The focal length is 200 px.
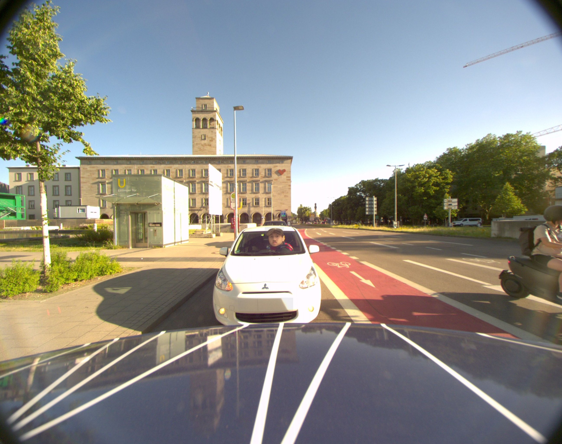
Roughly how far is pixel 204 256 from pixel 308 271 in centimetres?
731

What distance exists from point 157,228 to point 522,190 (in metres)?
81.5

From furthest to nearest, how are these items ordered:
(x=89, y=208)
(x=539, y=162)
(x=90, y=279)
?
(x=539, y=162)
(x=89, y=208)
(x=90, y=279)

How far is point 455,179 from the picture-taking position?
59743 mm

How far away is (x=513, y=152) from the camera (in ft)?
172

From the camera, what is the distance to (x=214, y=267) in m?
7.09

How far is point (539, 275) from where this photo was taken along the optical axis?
3.07 meters

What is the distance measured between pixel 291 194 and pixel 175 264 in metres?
50.2

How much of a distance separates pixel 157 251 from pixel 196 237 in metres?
7.60

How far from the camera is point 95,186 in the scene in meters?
55.0

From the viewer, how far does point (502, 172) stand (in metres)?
52.9

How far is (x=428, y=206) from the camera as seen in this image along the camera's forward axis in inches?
2155

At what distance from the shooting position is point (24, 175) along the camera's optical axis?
57947 millimetres

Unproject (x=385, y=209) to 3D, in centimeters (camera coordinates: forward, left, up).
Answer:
(5453, -2867, 417)

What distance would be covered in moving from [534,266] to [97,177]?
77267 mm

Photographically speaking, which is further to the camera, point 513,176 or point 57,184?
point 57,184

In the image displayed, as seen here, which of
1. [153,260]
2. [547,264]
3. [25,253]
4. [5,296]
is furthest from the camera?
[25,253]

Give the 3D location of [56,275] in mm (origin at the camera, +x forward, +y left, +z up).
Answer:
(4631, 5298, -1200)

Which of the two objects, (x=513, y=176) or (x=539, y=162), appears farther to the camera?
(x=539, y=162)

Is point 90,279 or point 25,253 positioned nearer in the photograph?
point 90,279

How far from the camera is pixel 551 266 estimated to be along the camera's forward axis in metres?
3.02

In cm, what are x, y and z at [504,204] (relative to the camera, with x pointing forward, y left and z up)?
(2661, -2995, 258)

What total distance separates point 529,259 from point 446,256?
6072 mm
